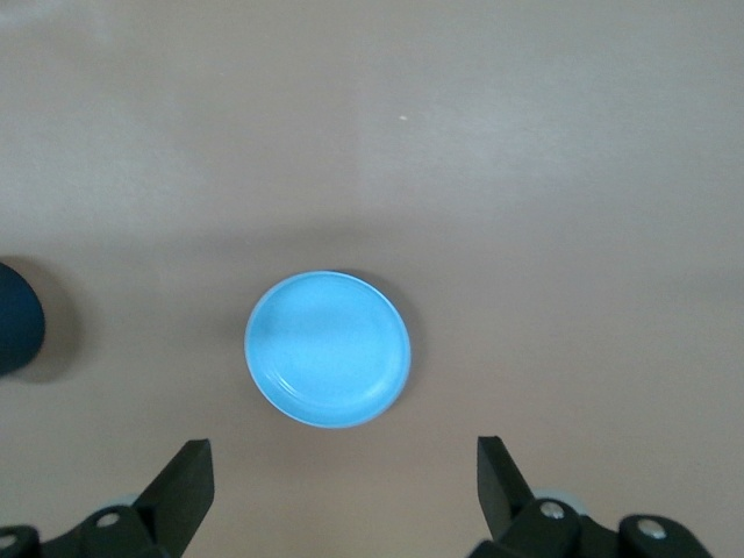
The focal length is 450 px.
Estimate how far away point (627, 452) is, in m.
0.559
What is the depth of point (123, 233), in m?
0.553
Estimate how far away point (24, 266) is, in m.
0.573
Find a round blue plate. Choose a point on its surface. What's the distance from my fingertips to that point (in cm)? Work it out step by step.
Where the fingertips would meet: at (345, 444), depth ≈ 16.4 cm
Round blue plate: at (327, 337), depth ≈ 55.3 cm
Ahead = object depth - fingertip depth = 55.3 - 16.4 = 38.9 cm
Right of the fingertips ≈ -4.8 cm
Down from the fingertips ≈ 1.0 cm
Distance = sqrt(ahead^2 + right^2 + down^2) = sqrt(38.9^2 + (-4.8)^2 + 1.0^2) = 39.2 cm
